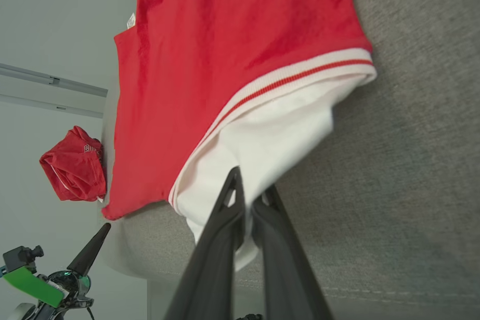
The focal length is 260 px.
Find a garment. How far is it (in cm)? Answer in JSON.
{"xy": [71, 165], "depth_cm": 46.2}
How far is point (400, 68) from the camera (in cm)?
10.5
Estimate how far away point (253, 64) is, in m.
0.138
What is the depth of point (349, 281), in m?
0.133
